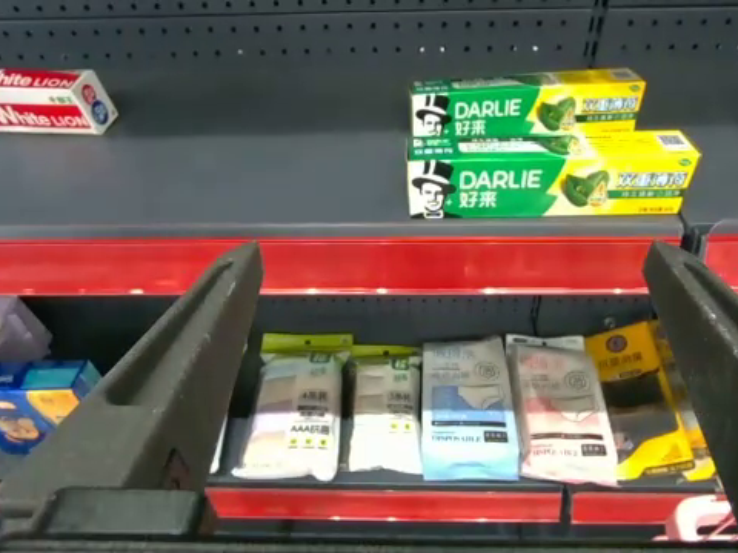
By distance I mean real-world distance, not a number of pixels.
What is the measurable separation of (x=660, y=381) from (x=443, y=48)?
1.766 ft

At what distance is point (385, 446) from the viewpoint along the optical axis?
2.186 ft

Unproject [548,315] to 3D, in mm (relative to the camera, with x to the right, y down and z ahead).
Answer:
(278, 62, 762)

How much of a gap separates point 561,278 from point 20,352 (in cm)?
80.6

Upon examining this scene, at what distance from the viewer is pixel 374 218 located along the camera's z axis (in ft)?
1.108

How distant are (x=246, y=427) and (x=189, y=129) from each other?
1.379 ft

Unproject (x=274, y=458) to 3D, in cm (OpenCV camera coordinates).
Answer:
(-12.0, 23.6, 66.3)

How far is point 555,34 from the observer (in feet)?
1.700

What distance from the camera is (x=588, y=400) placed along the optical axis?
2.190ft

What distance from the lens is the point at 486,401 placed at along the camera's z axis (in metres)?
0.669

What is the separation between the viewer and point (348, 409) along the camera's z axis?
0.722 metres

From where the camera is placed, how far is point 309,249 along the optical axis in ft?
1.101

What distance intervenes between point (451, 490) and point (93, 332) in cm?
63.2

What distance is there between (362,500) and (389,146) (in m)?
0.453

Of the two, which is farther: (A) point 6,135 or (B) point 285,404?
(B) point 285,404

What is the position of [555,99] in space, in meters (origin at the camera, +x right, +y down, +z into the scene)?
(0.145, -0.137, 0.380)

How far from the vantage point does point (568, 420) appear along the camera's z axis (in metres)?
0.648

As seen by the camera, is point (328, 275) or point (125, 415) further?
point (328, 275)

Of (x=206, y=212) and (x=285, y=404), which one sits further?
(x=285, y=404)

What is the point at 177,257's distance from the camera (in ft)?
1.157

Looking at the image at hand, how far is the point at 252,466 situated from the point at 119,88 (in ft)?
1.538

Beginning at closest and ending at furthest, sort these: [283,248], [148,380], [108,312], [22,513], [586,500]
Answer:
[22,513]
[148,380]
[283,248]
[586,500]
[108,312]

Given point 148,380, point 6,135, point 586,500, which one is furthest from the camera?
point 586,500
